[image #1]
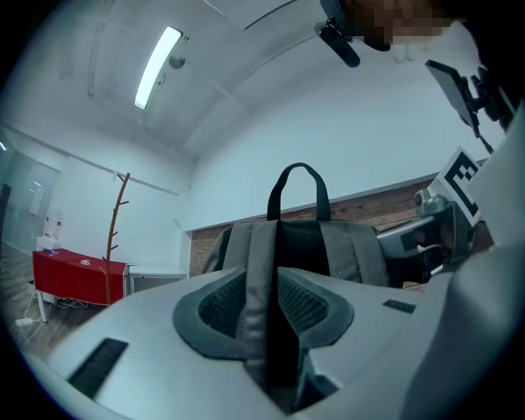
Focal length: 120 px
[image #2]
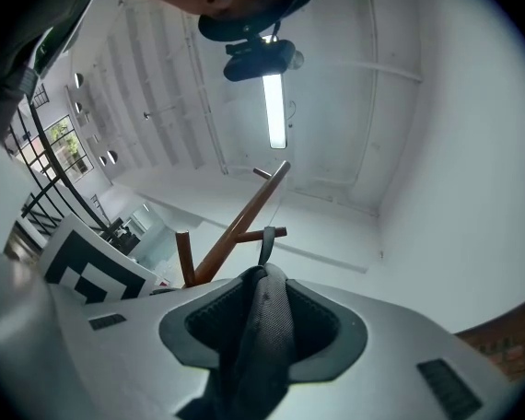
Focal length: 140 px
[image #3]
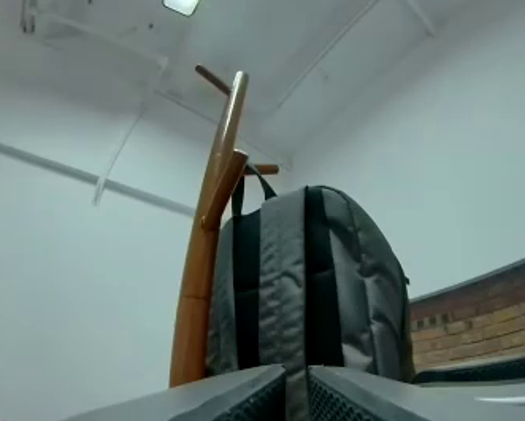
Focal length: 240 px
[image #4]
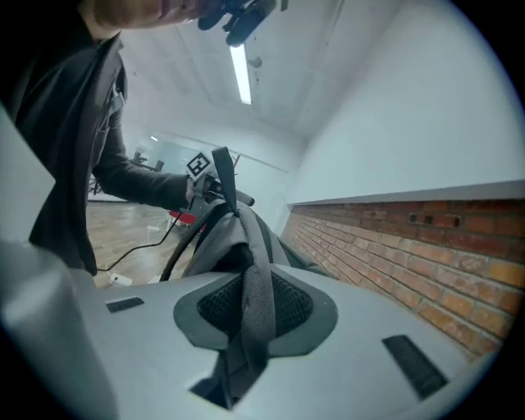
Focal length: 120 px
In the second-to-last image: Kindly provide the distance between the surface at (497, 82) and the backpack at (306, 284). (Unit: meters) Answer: 1.59
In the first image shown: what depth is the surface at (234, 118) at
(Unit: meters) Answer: 1.79
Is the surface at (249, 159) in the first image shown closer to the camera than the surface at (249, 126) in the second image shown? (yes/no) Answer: yes
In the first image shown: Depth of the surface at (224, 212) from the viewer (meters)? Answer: 1.40
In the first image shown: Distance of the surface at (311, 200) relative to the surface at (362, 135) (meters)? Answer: 0.62
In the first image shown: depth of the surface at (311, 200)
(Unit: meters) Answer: 0.81
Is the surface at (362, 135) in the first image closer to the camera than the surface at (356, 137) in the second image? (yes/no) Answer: yes
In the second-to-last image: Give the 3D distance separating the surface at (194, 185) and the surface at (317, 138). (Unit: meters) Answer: 1.27
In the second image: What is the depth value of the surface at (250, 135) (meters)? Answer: 2.31
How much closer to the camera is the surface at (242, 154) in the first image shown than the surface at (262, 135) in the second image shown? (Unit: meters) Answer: 0.70
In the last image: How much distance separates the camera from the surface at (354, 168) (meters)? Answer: 0.69
